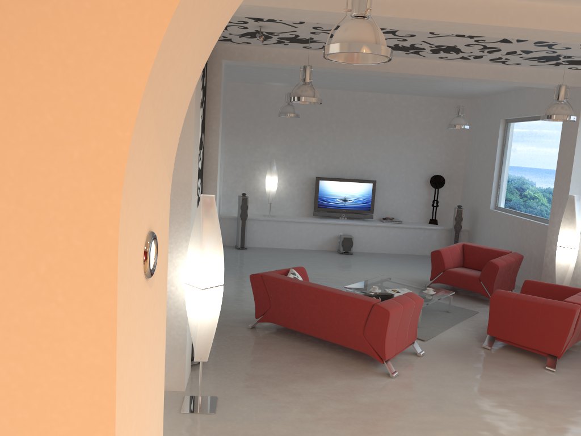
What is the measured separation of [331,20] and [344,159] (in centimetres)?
708

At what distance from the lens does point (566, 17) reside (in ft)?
13.8

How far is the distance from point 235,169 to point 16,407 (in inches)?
413

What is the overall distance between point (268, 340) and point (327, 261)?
14.3 ft

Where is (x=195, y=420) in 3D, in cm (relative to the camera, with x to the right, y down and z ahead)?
(-76, 161, 400)

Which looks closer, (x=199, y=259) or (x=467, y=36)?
(x=199, y=259)

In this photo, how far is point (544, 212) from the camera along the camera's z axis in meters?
8.50

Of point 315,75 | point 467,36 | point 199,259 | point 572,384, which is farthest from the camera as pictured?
point 315,75

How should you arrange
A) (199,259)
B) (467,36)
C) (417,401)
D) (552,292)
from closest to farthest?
(199,259) → (417,401) → (467,36) → (552,292)

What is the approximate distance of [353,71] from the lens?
7.11 meters

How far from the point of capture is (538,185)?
28.7 feet

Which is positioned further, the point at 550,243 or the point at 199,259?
the point at 550,243

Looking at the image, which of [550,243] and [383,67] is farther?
[550,243]

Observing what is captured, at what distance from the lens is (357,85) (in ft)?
33.2

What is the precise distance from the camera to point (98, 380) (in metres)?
0.87

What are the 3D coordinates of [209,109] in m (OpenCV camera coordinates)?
(-1.11, -1.48, 6.85)

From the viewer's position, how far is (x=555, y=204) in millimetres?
7662

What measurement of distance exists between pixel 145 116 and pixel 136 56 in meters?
0.11

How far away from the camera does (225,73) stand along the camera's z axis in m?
9.61

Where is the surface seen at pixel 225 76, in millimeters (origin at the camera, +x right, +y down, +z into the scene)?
(-1304, -2830, 10100)

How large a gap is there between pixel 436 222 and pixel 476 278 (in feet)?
12.5

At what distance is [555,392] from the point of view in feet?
16.1

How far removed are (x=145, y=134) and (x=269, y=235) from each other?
1001cm
